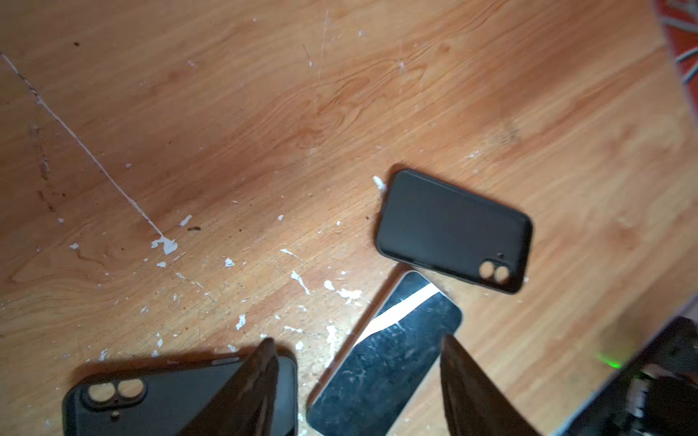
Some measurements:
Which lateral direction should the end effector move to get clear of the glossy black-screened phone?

left

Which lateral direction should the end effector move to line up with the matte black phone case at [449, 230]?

right

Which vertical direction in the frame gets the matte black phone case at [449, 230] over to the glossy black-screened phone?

down

